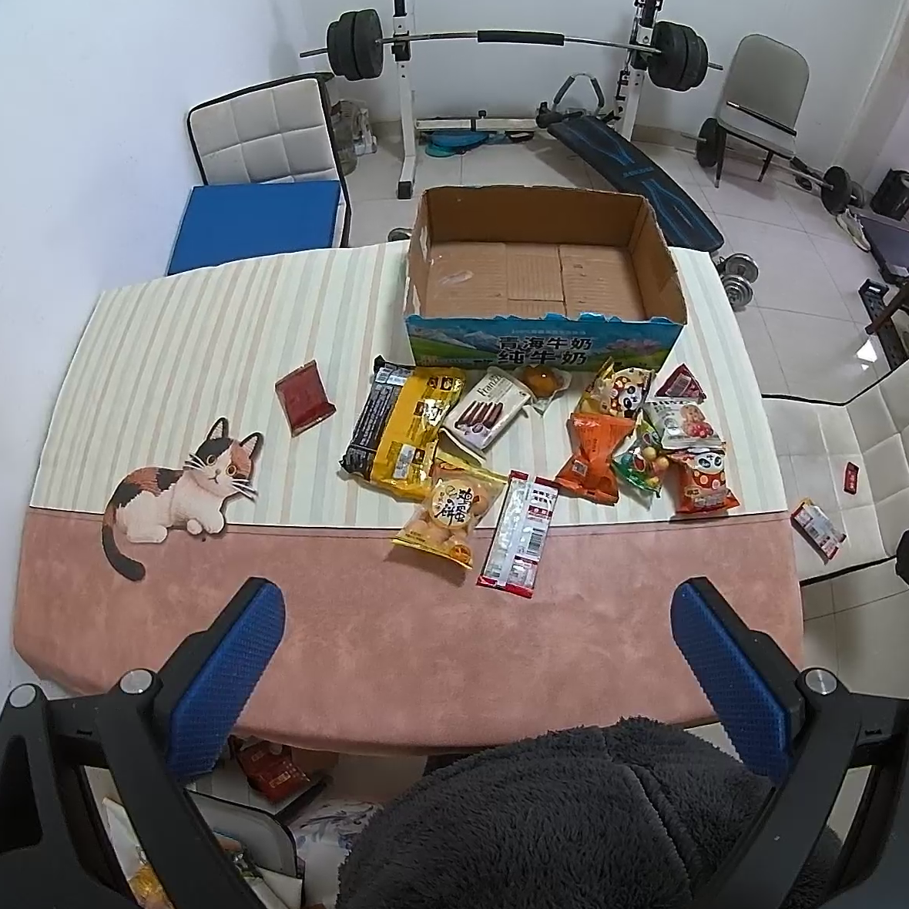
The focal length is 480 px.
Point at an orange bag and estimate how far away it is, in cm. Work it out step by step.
Position in the image: (592, 451)
Edge pixels: (584, 498), (602, 414)
Size in pixels = √((602 − 584)² + (498 − 414)²) = 86 px
Real size ≈ 10.3 cm
Distance = focal length × real size ÷ size in pixels = 480 × 10.3 ÷ 86 = 57.5 cm
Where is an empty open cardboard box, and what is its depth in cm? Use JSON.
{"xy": [542, 282], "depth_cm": 66.7}
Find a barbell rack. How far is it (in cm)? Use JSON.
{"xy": [519, 39], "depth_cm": 133.0}
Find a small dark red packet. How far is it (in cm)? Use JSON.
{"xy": [305, 407], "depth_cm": 58.9}
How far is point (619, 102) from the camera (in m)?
1.678
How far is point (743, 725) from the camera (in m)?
0.073
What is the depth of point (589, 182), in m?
1.871
